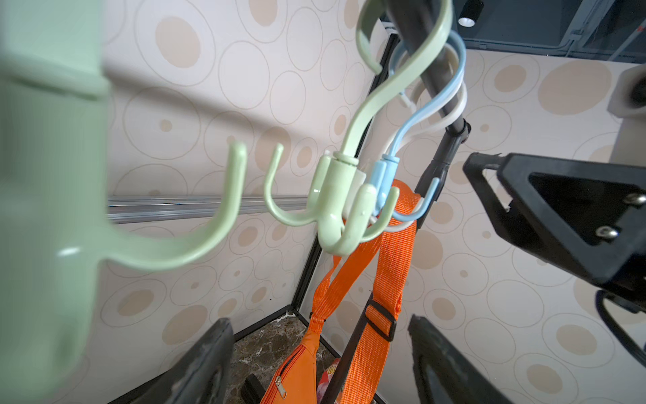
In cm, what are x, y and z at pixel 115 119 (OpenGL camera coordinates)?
(-27.6, 10.4, -30.4)

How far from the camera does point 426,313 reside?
2.166ft

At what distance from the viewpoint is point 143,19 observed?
0.932 feet

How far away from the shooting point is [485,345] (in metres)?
0.578

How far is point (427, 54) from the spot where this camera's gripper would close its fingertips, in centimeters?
12.2

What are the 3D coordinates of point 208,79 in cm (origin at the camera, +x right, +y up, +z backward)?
(-18.2, 18.5, -36.7)

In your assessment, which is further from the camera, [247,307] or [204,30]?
[247,307]

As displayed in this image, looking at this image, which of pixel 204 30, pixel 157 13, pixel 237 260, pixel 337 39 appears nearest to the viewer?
pixel 157 13

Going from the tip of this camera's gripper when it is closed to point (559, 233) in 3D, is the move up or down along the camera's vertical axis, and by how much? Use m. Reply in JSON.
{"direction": "up", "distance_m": 0.033}

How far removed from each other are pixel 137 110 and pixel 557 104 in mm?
795

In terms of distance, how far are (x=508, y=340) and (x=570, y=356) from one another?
10.3 cm

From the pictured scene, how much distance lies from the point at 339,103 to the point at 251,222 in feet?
1.281

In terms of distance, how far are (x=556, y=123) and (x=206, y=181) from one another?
74.9 cm

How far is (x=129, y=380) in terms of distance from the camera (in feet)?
1.645

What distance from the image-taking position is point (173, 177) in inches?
15.46

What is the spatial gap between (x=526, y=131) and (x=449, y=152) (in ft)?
1.271

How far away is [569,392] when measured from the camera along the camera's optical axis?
19.27 inches

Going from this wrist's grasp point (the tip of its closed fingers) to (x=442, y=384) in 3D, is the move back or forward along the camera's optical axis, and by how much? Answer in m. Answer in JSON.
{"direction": "back", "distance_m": 0.022}

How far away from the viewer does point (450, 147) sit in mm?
297

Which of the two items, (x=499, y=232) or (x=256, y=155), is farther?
(x=256, y=155)

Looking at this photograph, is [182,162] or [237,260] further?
[237,260]

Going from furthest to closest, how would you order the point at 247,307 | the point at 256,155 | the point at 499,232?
the point at 247,307
the point at 256,155
the point at 499,232

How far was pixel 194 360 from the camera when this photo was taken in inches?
2.75

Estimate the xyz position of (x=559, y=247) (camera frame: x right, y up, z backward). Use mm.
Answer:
(143, -26, -135)

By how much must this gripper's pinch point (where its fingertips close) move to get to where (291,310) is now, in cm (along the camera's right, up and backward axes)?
(-11.0, -34.6, -78.2)

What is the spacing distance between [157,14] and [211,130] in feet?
0.513

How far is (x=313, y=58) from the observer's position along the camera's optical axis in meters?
0.506
